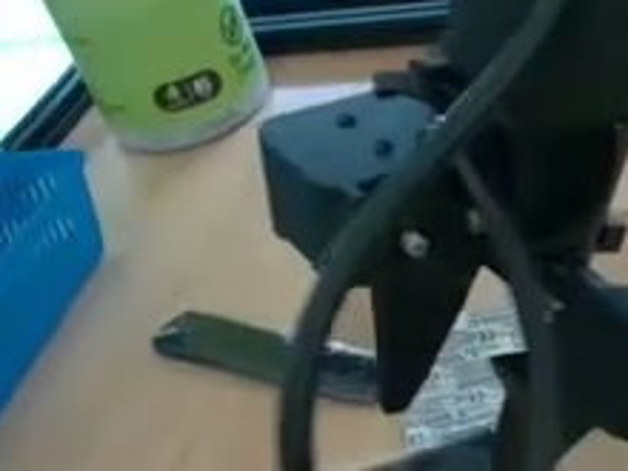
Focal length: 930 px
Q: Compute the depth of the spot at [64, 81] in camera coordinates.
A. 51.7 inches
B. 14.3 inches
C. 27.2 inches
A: C
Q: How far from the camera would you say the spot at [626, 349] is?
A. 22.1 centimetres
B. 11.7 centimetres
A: A
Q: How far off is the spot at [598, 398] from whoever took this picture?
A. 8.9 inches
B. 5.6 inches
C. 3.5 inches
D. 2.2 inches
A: A
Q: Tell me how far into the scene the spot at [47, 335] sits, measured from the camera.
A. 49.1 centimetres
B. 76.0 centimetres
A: A
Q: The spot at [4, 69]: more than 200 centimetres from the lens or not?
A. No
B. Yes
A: B
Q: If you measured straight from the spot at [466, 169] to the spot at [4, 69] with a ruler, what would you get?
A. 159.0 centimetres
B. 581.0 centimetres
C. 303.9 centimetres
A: C
